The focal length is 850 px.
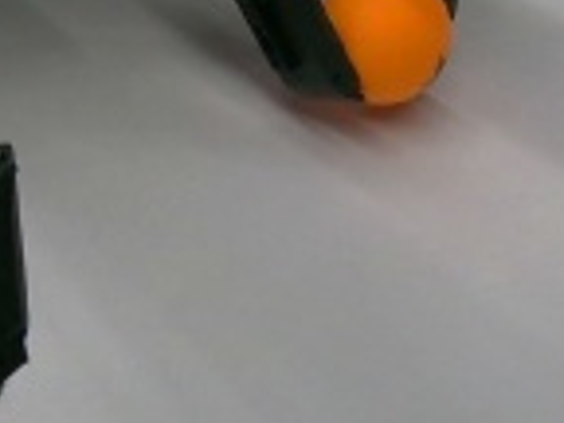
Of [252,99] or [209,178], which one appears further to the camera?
[252,99]

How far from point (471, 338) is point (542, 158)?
70mm

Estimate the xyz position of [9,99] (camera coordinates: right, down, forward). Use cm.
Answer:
(-8.8, -3.7, 28.2)

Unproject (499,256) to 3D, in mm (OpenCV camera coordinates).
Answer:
(56, 11, 219)

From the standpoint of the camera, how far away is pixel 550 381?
0.192 meters

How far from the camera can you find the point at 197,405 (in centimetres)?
19.5

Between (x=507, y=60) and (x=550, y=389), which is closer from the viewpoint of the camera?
(x=550, y=389)

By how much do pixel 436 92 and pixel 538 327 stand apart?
0.095m

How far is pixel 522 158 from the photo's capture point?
0.803 ft

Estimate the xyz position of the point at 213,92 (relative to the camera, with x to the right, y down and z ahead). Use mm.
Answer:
(-22, -39, 277)

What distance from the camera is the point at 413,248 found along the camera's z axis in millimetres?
223

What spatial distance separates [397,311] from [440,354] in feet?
0.052

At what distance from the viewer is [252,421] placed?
0.628 feet

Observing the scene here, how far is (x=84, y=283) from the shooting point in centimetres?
22.3

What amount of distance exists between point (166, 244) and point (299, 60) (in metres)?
0.061

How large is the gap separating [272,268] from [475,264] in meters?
0.052

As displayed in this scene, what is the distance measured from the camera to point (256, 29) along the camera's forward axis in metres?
0.231

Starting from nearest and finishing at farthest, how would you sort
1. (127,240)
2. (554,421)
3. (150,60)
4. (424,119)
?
(554,421), (127,240), (424,119), (150,60)

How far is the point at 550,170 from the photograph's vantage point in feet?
0.788

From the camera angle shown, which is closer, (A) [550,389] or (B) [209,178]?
(A) [550,389]

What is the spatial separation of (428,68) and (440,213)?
4.1 centimetres

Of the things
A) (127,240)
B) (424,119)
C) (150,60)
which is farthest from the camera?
(150,60)

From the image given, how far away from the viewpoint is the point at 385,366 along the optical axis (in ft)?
0.650
